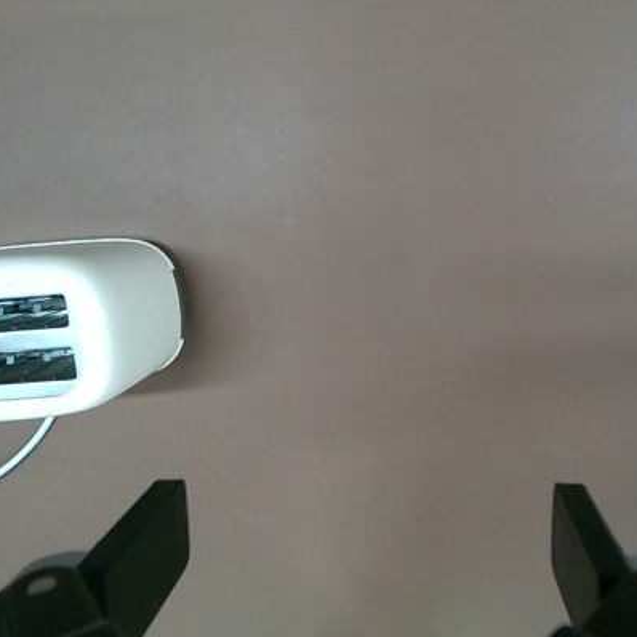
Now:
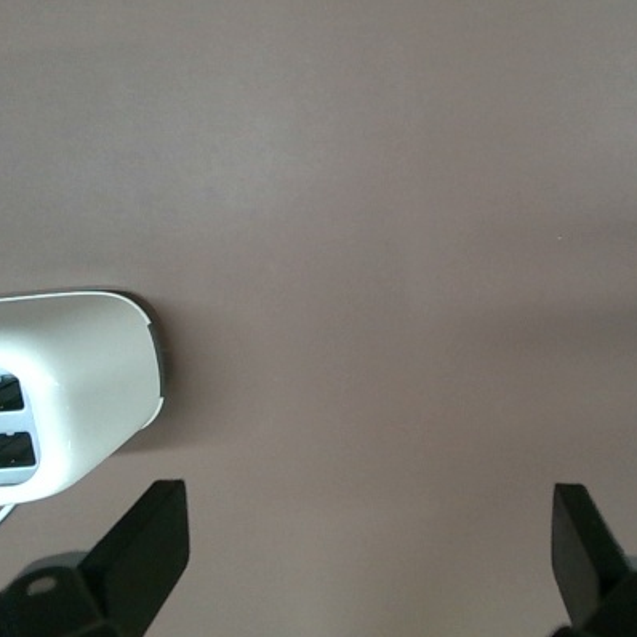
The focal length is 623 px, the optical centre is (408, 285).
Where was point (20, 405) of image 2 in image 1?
[65, 323]
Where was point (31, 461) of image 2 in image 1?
[72, 376]
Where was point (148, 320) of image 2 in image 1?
[172, 267]
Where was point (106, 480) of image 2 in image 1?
[126, 421]
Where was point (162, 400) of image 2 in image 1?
[182, 342]
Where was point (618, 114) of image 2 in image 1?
[620, 91]
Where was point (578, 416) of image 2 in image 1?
[575, 373]
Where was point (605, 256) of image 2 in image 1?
[605, 223]
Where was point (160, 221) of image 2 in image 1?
[192, 174]
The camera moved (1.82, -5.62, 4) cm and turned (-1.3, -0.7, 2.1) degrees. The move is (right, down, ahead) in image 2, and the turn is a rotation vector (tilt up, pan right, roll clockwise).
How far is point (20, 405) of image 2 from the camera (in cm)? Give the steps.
Same point in image 1: (65, 323)
Lens distortion: small
Without the rotation = (65, 323) rotated by (1.3, 0.7, -2.1) degrees = (77, 321)
Shift in y = 321 − 405 = -84 px
Pixels from centre = 321 − 285 = 36 px
Depth = (focal length × move down − pixels from centre × move ahead) ÷ shift = (623 × (-5.62) − 36 × 4) ÷ (-84) = (-3501.26 − 144) ÷ (-84) = -3645.26 ÷ (-84) = 43.4 cm
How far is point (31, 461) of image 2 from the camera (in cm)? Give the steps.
Same point in image 1: (72, 376)
Lens distortion: small
Without the rotation = (72, 376) rotated by (1.3, 0.7, -2.1) degrees = (86, 373)
Shift in y = 373 − 461 = -88 px
Pixels from centre = 373 − 285 = 88 px
Depth = (focal length × move down − pixels from centre × move ahead) ÷ shift = (623 × (-5.62) − 88 × 4) ÷ (-88) = (-3501.26 − 352) ÷ (-88) = -3853.26 ÷ (-88) = 43.8 cm
